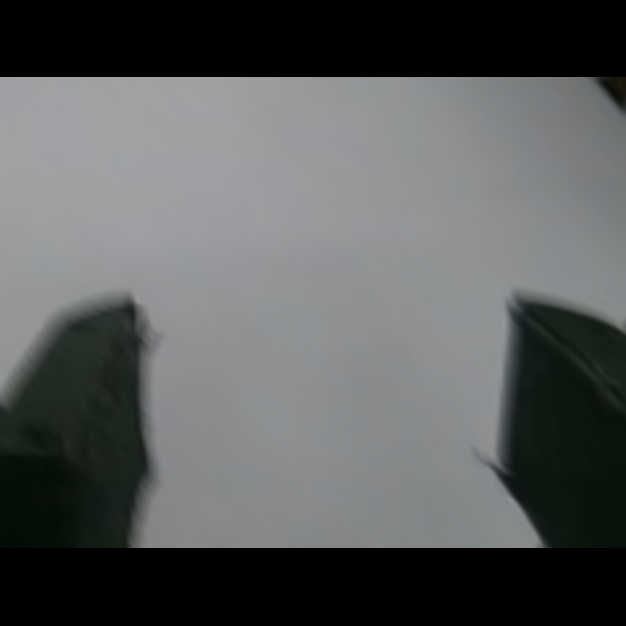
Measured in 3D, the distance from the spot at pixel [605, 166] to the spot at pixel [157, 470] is 5.7 inches.
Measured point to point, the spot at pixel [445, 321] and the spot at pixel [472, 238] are 1.1 inches apart.
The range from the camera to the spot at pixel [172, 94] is 9.0 inches.
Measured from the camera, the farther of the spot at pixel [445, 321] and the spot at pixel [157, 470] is the spot at pixel [445, 321].
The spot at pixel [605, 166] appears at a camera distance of 8.8 inches.
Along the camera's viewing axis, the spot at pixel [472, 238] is 7.9 inches out.
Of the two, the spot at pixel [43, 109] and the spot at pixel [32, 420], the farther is the spot at pixel [43, 109].
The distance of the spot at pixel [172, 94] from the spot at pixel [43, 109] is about 1.4 inches.
